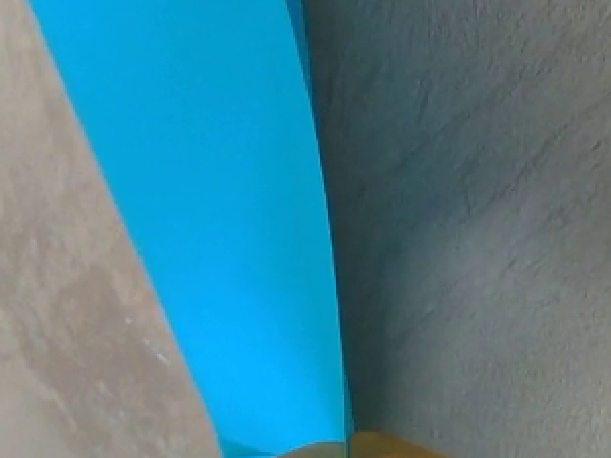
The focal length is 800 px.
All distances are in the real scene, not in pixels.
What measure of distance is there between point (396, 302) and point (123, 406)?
0.379 ft

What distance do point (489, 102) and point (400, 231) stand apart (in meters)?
0.029

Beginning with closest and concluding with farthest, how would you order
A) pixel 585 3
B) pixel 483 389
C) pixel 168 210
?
1. pixel 585 3
2. pixel 483 389
3. pixel 168 210

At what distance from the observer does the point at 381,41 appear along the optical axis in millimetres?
116

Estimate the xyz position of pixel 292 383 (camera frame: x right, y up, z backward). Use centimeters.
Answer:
(-0.2, -2.9, -15.6)

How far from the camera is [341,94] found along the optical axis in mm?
125

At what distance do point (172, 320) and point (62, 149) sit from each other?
0.158 feet

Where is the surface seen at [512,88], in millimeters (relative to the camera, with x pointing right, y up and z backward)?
(28, 19, -105)

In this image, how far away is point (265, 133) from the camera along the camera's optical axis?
0.420 ft

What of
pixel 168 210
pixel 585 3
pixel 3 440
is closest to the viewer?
pixel 585 3

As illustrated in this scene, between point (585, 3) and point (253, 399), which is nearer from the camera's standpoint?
point (585, 3)

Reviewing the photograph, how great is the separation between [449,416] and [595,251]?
0.046 meters

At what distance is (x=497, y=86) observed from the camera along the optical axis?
10.6 cm

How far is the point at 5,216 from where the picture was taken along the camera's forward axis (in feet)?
0.739

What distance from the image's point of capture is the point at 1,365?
275 mm

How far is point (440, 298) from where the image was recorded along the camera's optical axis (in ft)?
0.424

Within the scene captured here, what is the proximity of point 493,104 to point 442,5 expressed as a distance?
0.015m

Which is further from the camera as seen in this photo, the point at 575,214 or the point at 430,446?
the point at 430,446

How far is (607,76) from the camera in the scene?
0.313 ft

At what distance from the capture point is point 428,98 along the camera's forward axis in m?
0.114

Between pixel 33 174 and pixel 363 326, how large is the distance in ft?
0.339

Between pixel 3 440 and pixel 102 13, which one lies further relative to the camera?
pixel 3 440

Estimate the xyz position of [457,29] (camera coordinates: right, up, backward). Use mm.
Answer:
(21, 27, -107)
